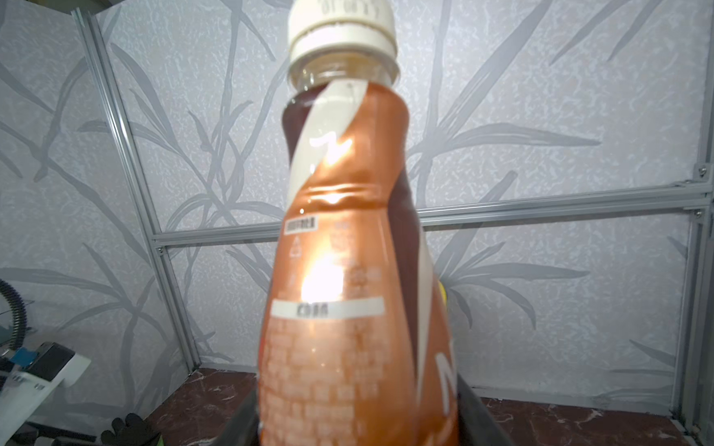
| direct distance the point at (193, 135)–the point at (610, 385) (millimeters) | 1067 |
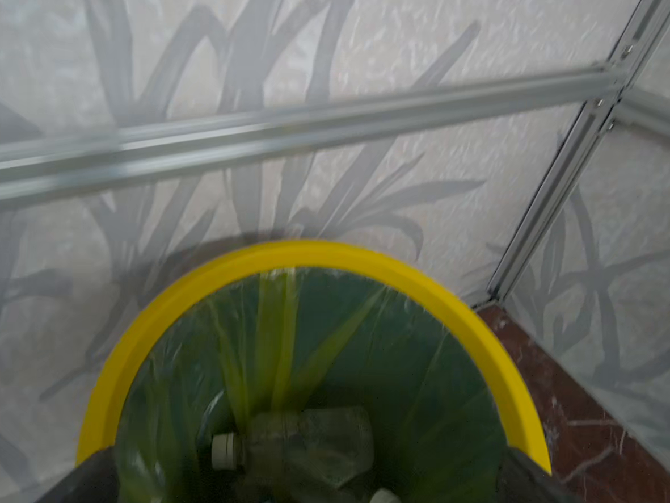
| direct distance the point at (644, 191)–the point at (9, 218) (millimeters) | 736 |
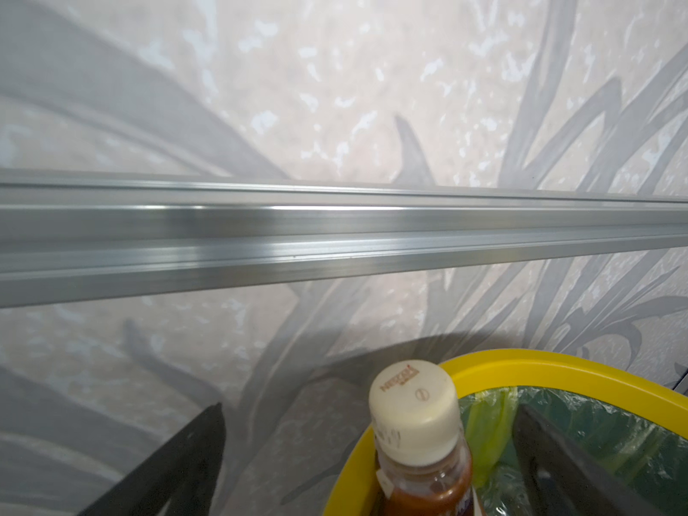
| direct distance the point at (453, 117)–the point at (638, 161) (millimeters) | 184 |
